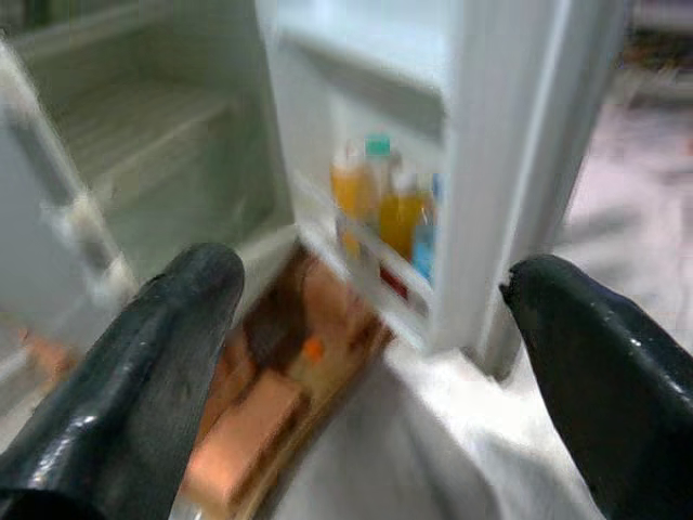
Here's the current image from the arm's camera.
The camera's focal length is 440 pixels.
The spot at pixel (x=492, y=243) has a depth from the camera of 42.7 cm.
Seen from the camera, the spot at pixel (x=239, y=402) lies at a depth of 78.7 cm.
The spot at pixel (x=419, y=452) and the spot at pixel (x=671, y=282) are 80.0 cm apart.
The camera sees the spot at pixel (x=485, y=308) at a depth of 47.5 cm.
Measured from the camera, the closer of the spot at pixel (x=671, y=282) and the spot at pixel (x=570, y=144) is the spot at pixel (x=570, y=144).
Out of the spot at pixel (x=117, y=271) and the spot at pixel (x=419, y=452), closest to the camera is the spot at pixel (x=117, y=271).
